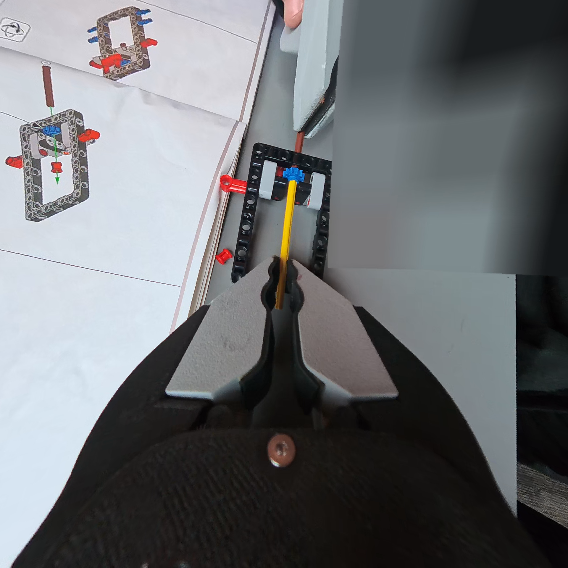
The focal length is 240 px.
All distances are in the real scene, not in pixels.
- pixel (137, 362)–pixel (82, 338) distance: 1.2 inches
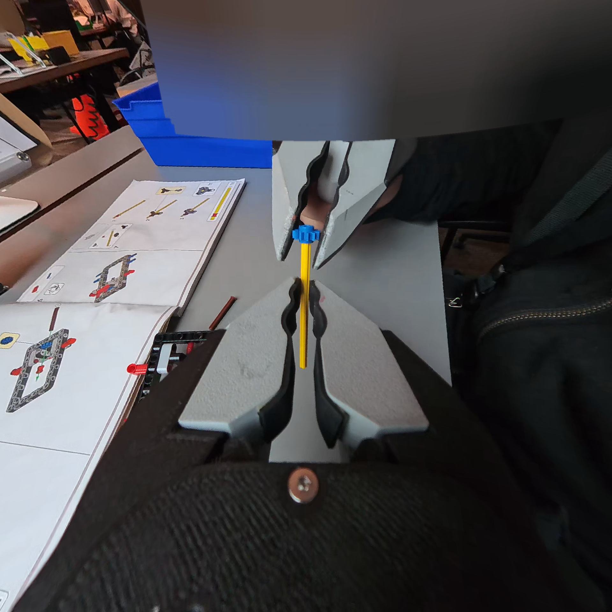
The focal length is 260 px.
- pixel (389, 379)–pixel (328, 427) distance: 0.9 inches
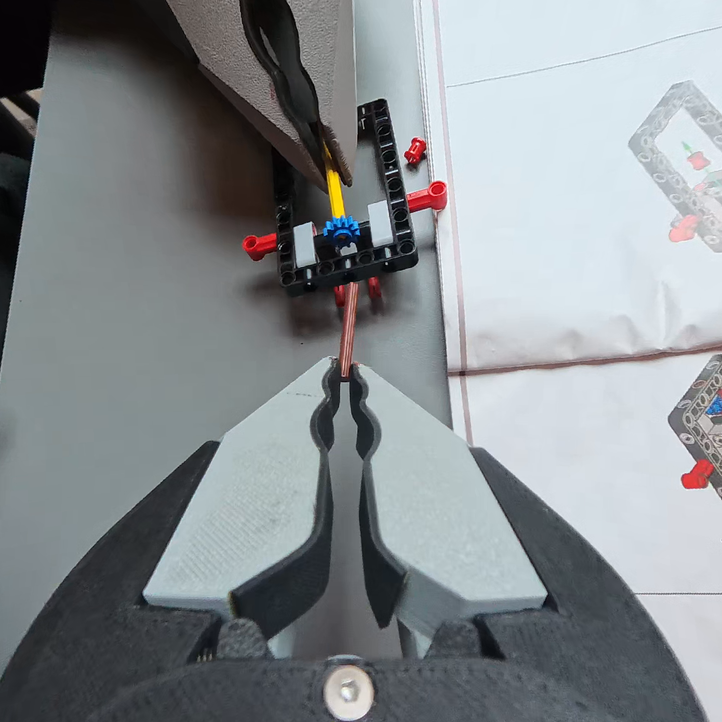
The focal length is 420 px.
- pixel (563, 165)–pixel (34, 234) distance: 10.8 inches
